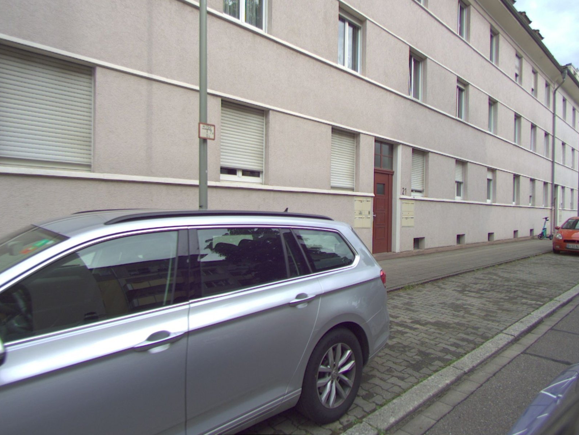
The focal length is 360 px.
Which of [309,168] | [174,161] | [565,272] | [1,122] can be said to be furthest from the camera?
[565,272]

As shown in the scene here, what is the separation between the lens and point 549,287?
7812mm

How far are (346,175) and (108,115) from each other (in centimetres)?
605

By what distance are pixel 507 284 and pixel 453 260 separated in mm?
2951

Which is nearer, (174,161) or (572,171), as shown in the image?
(174,161)

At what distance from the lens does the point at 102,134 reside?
5154 millimetres

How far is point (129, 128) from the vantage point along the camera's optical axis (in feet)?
17.7

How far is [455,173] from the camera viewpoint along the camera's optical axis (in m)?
13.8

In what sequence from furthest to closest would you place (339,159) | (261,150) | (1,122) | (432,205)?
(432,205) > (339,159) > (261,150) > (1,122)

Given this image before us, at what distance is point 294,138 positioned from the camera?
7.94 meters

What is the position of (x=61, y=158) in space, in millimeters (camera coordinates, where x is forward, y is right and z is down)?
(4890, -3256, -803)

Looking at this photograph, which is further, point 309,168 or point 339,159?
point 339,159

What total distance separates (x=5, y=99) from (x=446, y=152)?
12.8 m

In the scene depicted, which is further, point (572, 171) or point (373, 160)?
point (572, 171)

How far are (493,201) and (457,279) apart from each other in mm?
10033

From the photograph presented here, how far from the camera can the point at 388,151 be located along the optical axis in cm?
1145

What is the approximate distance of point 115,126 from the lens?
5.26 m

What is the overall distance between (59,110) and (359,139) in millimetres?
7044

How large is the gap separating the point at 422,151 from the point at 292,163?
248 inches

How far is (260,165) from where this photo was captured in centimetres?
745

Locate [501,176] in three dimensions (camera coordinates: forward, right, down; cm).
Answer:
(1731, 971, -183)

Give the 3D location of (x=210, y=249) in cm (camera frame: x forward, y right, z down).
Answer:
(355, -79, 31)

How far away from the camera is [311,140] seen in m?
8.29
